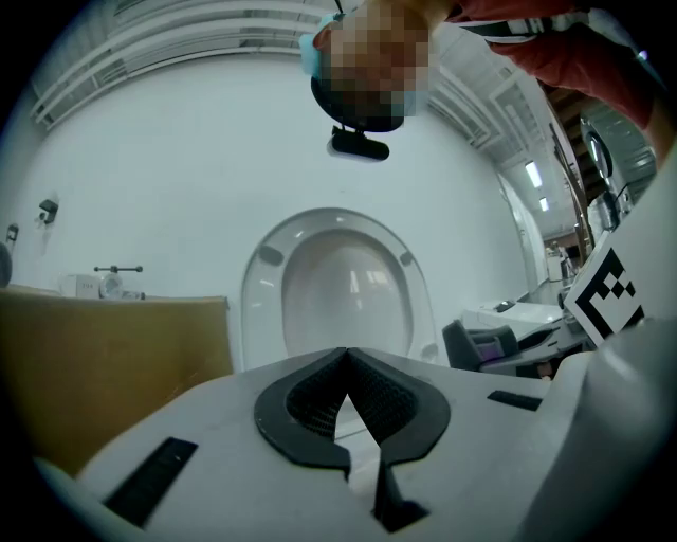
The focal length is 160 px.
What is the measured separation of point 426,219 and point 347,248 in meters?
0.63

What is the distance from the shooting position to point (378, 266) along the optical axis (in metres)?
0.31

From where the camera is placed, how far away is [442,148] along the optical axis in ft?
3.48

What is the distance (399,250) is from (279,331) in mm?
277

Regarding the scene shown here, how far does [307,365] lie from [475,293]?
1065mm

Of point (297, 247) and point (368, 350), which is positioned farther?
point (297, 247)

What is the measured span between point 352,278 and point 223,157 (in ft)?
2.12

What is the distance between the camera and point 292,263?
251mm

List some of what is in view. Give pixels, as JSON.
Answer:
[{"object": "cloth", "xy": [488, 344]}]

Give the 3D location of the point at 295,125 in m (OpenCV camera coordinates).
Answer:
(-0.212, -0.665, 0.567)

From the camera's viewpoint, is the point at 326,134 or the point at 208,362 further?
the point at 326,134

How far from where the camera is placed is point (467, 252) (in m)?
0.82

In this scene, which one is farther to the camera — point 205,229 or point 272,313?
point 205,229

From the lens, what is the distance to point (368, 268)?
0.31m

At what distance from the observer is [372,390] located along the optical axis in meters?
0.08

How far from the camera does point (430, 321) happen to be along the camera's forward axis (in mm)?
303

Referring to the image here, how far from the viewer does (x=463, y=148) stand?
1.35m

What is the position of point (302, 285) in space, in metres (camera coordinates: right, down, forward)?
(-0.065, 0.025, 0.254)
